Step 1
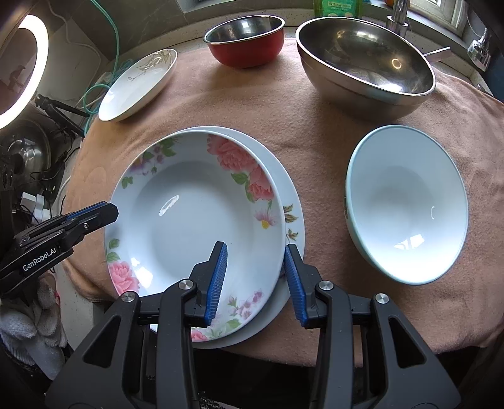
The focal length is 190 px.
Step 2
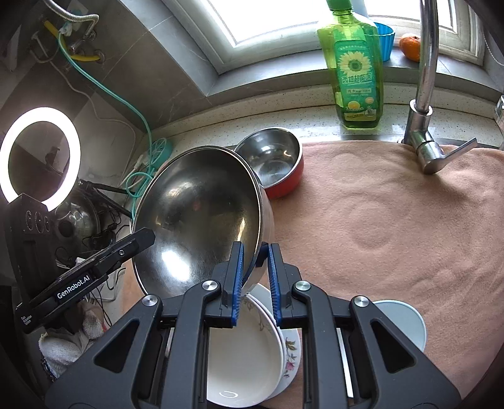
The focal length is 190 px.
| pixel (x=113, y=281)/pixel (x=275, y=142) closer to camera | pixel (x=275, y=142) |
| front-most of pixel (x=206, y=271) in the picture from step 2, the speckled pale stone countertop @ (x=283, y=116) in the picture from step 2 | pixel (x=206, y=271) in the picture from step 2 |
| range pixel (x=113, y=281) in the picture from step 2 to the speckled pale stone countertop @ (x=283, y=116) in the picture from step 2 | 26.2 inches |
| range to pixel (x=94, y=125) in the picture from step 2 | 17.7 inches |
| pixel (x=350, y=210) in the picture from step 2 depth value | 9.1 inches |
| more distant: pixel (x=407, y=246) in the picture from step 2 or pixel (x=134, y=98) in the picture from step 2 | pixel (x=134, y=98) in the picture from step 2 |
